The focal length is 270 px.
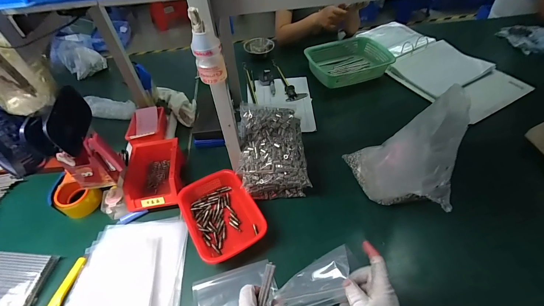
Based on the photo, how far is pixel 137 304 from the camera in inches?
21.71

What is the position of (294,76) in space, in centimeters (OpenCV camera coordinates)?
(8.9, -30.2, 105.7)

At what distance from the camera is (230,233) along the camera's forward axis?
0.637m

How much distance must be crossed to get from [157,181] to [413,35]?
47.29 inches

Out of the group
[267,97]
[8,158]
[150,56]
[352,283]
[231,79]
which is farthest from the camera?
[150,56]

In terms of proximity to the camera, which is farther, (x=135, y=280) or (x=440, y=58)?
(x=440, y=58)

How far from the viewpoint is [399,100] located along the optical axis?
3.102 ft

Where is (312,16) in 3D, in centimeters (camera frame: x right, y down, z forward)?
(16.0, -54.2, 106.9)

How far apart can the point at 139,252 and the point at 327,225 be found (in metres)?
0.458

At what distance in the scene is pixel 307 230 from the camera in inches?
27.17

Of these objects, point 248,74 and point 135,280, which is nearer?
point 135,280

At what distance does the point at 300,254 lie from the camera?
66.7cm

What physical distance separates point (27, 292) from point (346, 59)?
119.4cm

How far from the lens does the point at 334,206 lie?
2.389ft

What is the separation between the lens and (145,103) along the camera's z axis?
0.890m

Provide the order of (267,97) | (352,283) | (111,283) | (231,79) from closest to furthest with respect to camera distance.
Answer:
(352,283) → (111,283) → (231,79) → (267,97)

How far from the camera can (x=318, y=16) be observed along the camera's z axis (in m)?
1.042

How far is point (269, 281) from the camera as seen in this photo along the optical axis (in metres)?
0.404

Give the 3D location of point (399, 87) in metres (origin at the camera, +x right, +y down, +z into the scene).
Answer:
(0.464, -0.237, 0.982)

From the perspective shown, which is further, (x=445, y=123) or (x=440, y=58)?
(x=440, y=58)

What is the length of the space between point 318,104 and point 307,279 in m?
0.635

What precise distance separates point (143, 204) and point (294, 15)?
0.982 metres

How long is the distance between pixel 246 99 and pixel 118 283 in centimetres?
65.7
